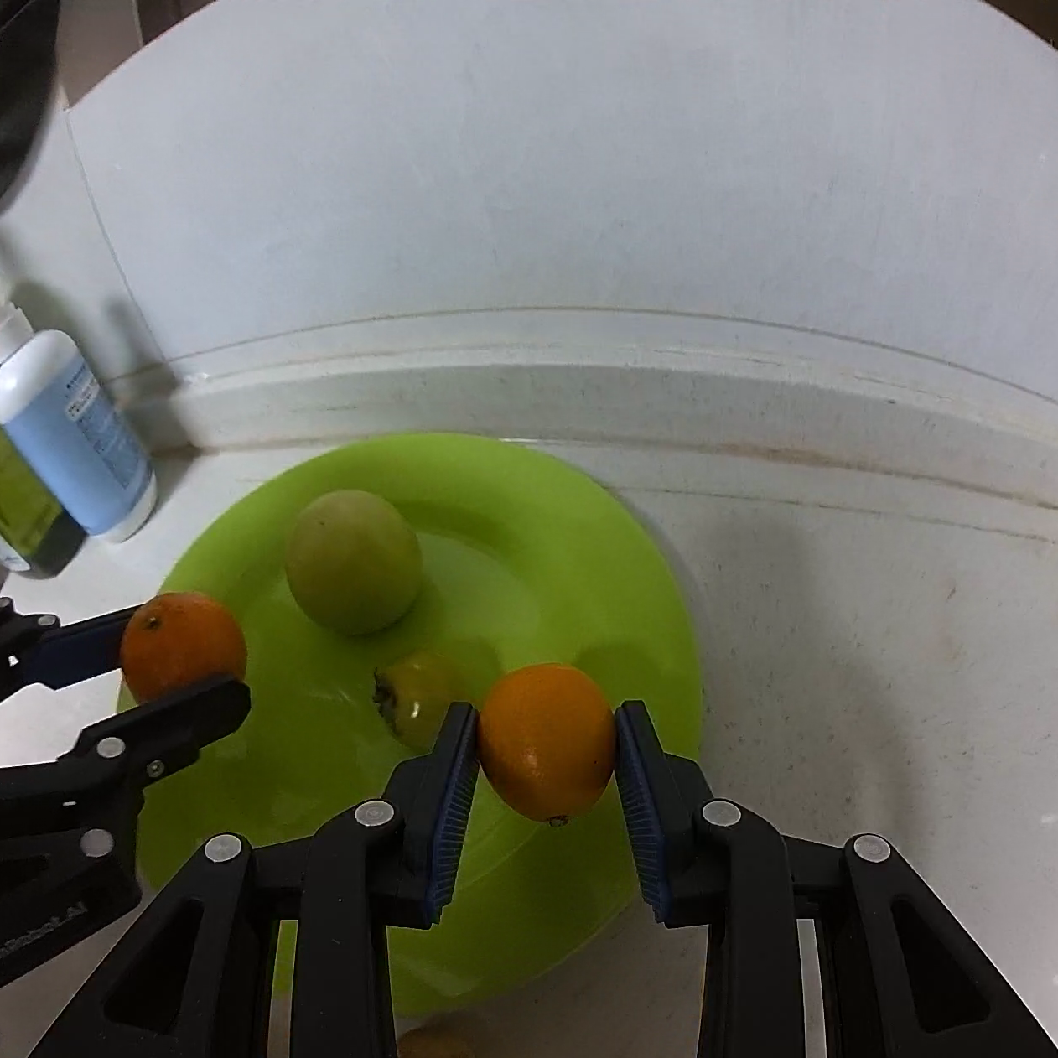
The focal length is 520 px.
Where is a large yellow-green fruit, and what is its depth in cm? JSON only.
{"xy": [354, 554], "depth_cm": 15.7}
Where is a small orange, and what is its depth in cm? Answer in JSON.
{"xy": [545, 724], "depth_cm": 10.6}
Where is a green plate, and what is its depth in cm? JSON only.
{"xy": [540, 569], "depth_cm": 18.7}
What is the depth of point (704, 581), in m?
0.19
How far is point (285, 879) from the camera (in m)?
0.06
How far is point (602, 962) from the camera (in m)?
0.12
